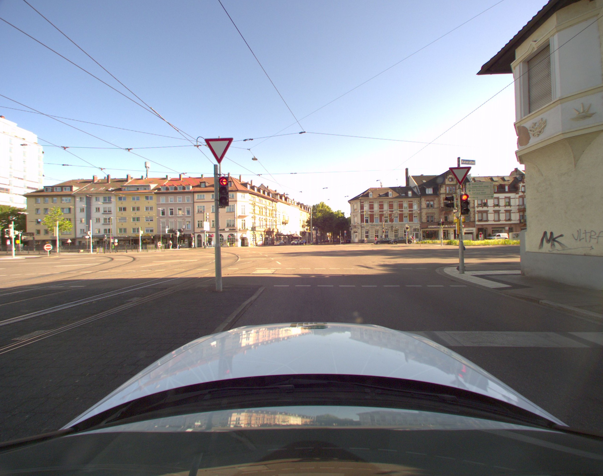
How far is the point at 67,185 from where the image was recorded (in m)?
63.0

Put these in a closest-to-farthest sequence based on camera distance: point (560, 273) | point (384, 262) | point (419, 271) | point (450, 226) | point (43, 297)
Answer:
point (43, 297), point (560, 273), point (419, 271), point (384, 262), point (450, 226)

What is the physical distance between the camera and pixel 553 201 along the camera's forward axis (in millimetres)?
6694

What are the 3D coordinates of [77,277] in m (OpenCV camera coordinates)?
(-9.59, 1.67, 9.46)

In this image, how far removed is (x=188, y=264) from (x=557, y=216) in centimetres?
1636

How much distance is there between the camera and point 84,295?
19.7ft

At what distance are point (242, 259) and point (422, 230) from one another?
53282mm

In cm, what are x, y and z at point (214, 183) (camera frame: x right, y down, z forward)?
(-256, -149, 634)

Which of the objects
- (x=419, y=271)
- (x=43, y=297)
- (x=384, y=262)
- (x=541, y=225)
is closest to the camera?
(x=43, y=297)

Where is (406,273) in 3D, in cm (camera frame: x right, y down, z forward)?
(414, 149, 926)

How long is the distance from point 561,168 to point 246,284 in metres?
9.77

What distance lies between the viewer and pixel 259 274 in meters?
9.04

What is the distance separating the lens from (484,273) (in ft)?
28.0

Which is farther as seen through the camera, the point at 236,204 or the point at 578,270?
the point at 236,204

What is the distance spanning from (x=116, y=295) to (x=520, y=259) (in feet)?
41.1

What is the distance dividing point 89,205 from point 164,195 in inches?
779

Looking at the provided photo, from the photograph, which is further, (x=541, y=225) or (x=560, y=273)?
(x=541, y=225)

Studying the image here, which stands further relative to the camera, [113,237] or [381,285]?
[113,237]

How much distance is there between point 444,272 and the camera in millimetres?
9477

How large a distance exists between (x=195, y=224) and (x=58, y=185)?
42494 millimetres

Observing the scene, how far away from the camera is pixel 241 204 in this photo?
192 ft

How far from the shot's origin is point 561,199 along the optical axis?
6495mm

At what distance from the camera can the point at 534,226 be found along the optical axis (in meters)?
7.28
